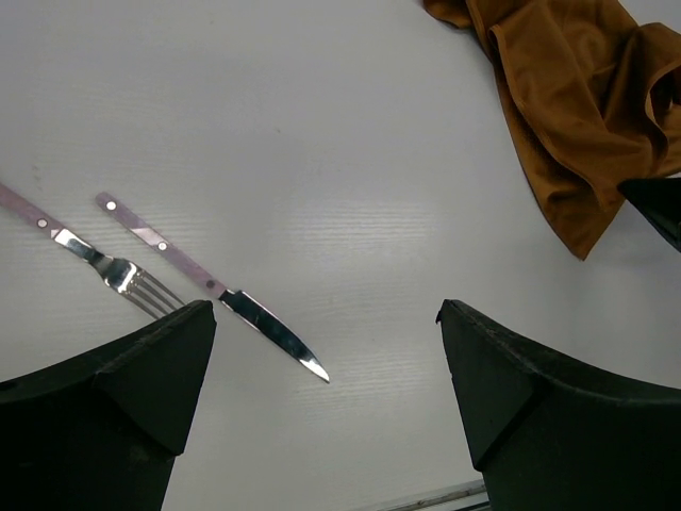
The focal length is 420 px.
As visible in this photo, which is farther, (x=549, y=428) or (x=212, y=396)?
(x=212, y=396)

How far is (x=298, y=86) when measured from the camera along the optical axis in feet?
1.200

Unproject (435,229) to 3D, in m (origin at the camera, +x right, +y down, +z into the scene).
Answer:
(0.091, -0.032, 0.412)

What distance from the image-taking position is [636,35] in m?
0.472

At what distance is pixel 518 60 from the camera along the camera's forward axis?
1.387 ft

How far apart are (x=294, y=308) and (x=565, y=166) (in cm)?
33.3

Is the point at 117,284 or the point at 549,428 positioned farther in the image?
the point at 117,284

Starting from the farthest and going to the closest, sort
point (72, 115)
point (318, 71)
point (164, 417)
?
point (318, 71) > point (72, 115) > point (164, 417)

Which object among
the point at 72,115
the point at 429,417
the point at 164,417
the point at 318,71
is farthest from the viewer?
the point at 429,417

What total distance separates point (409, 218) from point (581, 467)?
0.346m

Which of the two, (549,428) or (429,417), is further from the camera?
(429,417)

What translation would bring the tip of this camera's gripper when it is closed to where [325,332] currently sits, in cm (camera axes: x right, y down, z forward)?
(-1.1, 4.7, 22.1)

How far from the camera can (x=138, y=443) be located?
3.72 inches

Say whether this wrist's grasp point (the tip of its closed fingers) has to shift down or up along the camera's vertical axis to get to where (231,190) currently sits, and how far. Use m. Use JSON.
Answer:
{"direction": "up", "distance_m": 0.075}

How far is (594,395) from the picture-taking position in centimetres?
6.2

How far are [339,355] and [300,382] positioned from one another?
4.2 cm

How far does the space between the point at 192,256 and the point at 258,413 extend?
14.1 centimetres

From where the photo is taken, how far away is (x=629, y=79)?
476 millimetres

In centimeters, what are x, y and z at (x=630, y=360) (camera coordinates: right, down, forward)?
(35.1, 12.1, 50.4)

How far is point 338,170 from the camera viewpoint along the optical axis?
378mm

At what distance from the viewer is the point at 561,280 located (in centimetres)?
46.8

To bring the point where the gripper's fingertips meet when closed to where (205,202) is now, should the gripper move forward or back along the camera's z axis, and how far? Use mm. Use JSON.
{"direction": "forward", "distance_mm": 187}

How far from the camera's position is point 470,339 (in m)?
0.116

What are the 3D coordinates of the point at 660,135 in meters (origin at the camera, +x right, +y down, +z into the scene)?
(0.371, -0.147, 0.483)

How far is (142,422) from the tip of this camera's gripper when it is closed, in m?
0.071

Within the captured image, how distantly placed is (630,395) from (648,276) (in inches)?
22.49

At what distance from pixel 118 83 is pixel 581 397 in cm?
36.4
